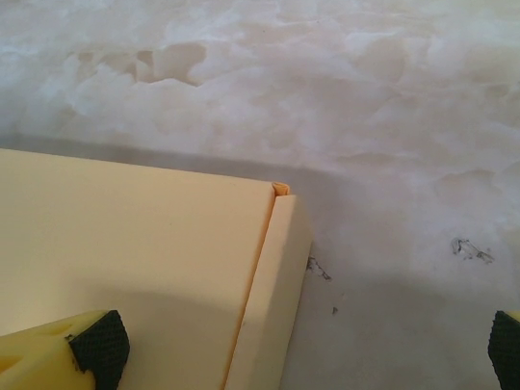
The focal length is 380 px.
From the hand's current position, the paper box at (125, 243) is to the left.
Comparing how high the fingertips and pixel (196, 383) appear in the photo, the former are higher.
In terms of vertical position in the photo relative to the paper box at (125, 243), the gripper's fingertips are further down.
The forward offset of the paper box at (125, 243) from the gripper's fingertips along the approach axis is 2.0 cm.
